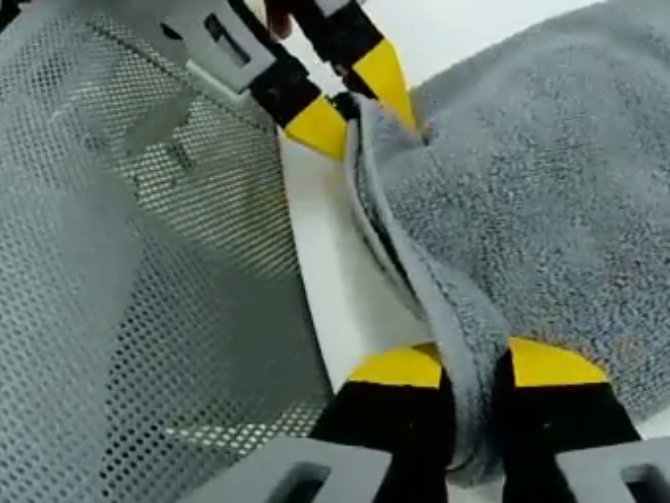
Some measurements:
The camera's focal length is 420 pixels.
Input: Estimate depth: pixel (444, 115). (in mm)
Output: 172 mm
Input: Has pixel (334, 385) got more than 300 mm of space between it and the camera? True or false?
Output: False
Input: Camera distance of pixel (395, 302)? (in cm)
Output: 16.0 cm
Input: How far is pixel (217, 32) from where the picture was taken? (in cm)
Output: 15.3 cm
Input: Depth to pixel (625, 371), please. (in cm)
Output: 10.4 cm
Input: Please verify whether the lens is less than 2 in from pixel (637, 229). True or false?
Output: False
